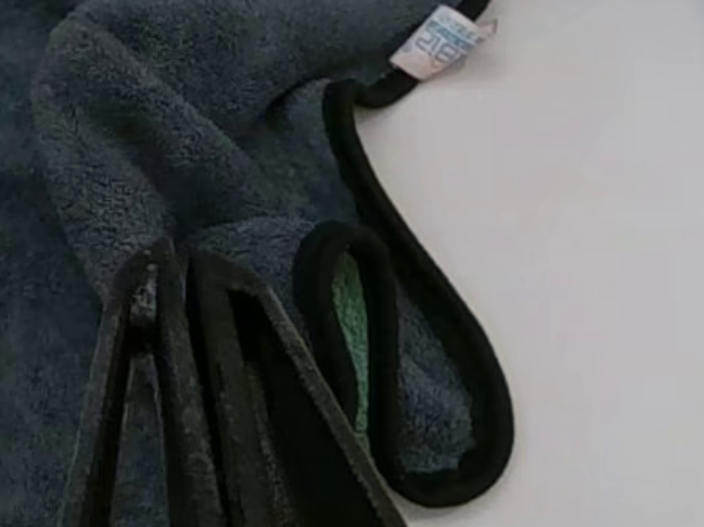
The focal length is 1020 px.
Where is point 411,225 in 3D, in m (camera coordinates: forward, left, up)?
(0.322, -0.016, 0.011)

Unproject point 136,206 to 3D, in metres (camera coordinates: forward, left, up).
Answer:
(0.275, 0.060, 0.016)

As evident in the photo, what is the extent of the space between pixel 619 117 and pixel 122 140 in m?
0.166

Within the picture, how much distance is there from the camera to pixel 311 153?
1.041 feet

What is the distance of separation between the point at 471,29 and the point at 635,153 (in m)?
0.065

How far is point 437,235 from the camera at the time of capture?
0.322 meters

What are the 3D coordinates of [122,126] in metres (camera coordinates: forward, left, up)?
(0.282, 0.065, 0.039)

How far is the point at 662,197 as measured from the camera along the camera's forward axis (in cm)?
34.2

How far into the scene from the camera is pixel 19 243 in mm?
290

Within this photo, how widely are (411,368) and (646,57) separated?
15.2 cm

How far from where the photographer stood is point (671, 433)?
0.299 m

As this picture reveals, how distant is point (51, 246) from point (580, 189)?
6.48 inches

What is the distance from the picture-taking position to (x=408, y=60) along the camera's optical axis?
346mm

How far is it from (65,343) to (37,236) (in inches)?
1.44

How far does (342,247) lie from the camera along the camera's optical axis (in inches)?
11.19

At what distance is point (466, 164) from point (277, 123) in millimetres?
61

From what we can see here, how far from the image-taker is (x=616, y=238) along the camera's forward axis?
331mm

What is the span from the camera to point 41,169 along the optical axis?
30.1 centimetres
